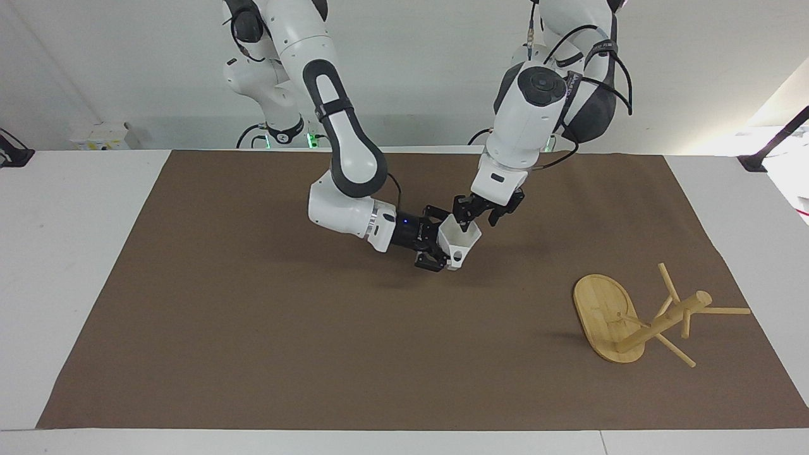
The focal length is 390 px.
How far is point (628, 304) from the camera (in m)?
0.94
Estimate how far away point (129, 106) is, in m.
1.79
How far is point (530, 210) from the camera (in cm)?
110.8
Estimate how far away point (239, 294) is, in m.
0.94
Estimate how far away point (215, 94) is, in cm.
175.6
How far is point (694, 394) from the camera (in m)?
0.83
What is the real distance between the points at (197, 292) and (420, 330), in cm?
54.9
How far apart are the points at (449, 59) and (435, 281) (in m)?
1.10
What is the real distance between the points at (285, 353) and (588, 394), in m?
0.66
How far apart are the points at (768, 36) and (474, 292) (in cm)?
177.0
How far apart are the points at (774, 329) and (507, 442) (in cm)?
72.1
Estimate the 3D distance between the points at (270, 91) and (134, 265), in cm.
59.0
